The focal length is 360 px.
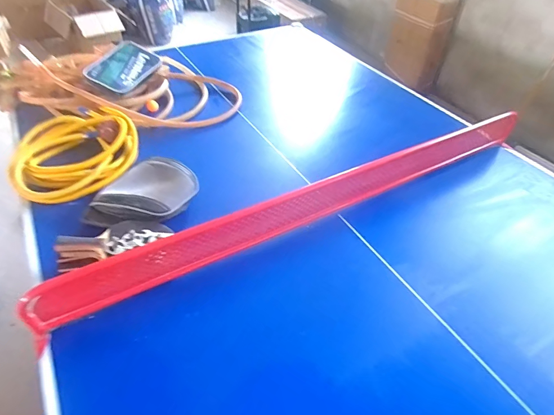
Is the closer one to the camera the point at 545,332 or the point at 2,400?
the point at 545,332

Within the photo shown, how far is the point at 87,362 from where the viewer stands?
2.494ft

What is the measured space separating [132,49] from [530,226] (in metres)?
1.55

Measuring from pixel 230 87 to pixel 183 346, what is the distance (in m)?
1.05

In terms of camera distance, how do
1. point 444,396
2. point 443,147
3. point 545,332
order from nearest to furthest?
point 444,396 → point 545,332 → point 443,147

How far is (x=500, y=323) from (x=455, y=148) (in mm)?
580

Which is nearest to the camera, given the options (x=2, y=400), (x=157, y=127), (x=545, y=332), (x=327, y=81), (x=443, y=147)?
(x=545, y=332)

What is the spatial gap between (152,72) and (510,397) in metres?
1.54

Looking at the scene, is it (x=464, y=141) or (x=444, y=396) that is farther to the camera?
(x=464, y=141)

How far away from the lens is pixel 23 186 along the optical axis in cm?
100.7

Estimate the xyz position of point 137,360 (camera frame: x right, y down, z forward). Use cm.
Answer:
(-31.3, 34.3, 80.7)

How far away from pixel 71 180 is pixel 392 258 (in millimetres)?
941

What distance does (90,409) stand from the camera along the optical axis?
2.468 ft

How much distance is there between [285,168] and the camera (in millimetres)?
1367

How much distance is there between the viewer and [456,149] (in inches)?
47.19

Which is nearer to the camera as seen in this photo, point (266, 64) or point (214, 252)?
point (214, 252)

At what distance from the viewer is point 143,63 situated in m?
1.46

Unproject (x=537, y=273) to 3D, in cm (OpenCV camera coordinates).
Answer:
(66.7, 16.9, 92.4)

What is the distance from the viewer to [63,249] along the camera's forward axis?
797mm

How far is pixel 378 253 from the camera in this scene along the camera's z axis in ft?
3.17

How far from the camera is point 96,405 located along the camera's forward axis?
0.76m

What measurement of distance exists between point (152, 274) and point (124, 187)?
332mm

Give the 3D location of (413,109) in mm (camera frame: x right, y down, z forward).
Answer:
(517, -370, 1368)
